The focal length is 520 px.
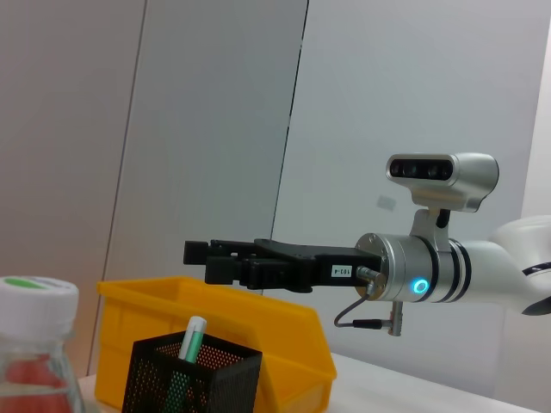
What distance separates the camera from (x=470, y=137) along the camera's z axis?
0.855 m

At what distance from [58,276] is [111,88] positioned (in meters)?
0.212

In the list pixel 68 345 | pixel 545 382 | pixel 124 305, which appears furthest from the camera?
pixel 545 382

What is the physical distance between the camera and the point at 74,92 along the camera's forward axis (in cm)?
54.0

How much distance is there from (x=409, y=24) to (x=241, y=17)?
0.304m

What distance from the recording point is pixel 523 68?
830 mm

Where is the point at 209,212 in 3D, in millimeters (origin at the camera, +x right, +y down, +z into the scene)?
(-92, 6, 794)

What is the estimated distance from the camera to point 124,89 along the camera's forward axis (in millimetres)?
602

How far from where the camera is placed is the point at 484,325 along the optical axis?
2.734ft

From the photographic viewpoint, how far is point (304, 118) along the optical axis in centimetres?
97.5

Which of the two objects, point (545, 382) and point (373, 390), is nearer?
point (373, 390)

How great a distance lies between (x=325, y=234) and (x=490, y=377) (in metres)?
0.349

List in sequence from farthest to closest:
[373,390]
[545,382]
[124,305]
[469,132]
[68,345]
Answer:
[545,382]
[469,132]
[373,390]
[68,345]
[124,305]

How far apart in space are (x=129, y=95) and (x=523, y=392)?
8.150ft

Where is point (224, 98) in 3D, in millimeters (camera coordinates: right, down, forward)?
(-68, -165, 783)

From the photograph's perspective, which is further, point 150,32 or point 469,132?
point 469,132

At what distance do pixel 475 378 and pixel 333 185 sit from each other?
0.390m

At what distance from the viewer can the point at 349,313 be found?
36.32 inches

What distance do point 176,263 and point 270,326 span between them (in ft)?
0.681

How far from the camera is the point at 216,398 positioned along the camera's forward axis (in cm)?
35.8

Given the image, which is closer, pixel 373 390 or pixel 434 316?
pixel 373 390

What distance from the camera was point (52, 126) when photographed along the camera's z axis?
52.4 cm

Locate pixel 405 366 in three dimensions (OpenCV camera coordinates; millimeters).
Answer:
(226, 262, 878)
